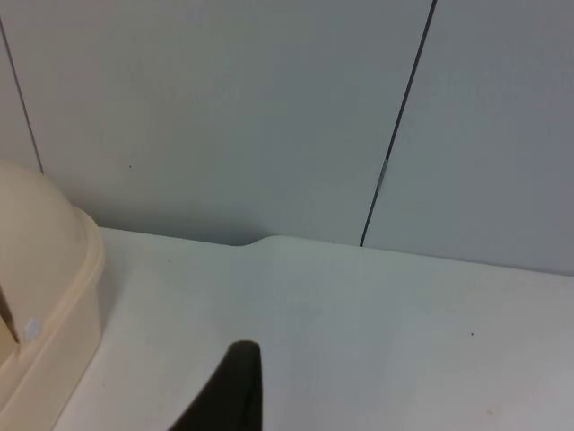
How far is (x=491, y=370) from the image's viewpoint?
0.59m

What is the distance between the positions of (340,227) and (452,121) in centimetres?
19.5

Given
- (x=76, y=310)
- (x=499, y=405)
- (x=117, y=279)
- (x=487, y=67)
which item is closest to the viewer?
(x=76, y=310)

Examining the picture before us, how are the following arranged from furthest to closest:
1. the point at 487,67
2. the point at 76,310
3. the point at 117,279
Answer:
the point at 117,279 → the point at 487,67 → the point at 76,310

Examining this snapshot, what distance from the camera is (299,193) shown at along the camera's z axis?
2.103 ft

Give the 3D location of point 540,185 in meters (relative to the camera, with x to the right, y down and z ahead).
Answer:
(0.276, -0.050, 0.599)

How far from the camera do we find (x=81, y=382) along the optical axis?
53.4cm

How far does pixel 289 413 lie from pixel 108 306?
0.23 m

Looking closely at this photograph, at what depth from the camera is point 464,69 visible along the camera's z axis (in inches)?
19.84

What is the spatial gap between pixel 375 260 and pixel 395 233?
0.144 feet

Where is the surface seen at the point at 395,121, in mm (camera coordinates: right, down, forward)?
(110, -111, 554)

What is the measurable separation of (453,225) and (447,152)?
0.382 feet

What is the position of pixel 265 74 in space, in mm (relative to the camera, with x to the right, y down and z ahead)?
(-19, -150, 527)

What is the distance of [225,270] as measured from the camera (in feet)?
2.14

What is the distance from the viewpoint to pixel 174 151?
0.61 meters

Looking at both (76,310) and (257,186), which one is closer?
(76,310)

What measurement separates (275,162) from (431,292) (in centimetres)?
24.7

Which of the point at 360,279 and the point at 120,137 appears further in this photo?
the point at 360,279

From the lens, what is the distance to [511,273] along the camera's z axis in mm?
699

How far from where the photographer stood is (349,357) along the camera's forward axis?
22.97 inches

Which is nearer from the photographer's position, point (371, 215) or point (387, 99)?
point (387, 99)

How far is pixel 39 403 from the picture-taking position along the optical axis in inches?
17.52

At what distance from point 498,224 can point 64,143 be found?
0.51m
